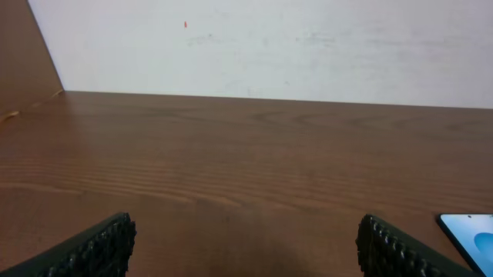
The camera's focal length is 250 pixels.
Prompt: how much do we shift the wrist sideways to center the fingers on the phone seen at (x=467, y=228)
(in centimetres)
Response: 25.1 cm to the right

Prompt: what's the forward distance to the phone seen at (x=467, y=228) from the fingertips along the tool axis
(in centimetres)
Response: 13.9 cm

